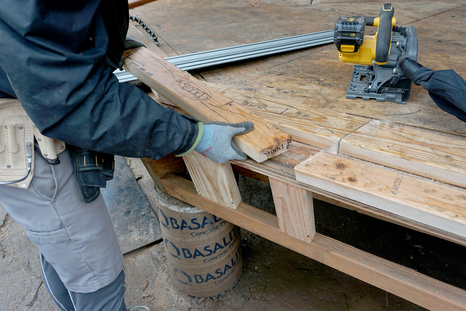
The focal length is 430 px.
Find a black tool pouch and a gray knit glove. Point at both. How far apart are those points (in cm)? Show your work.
Black tool pouch: pixel (91, 171), depth ~ 111.6 cm
Gray knit glove: pixel (222, 141), depth ~ 107.2 cm
Offset in the image plane ~ 35.1 cm
Depth offset = 111.6 - 107.2 = 4.4 cm
Distance = sqrt(offset in the image plane**2 + depth offset**2) = sqrt(35.1**2 + 4.4**2) = 35.4 cm
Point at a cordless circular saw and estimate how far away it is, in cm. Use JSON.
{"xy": [376, 55], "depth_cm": 126.1}
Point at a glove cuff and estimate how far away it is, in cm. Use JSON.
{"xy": [195, 141], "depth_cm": 106.8}
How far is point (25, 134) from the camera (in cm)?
104.8
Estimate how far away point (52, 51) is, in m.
0.889
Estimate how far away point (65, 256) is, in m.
1.179
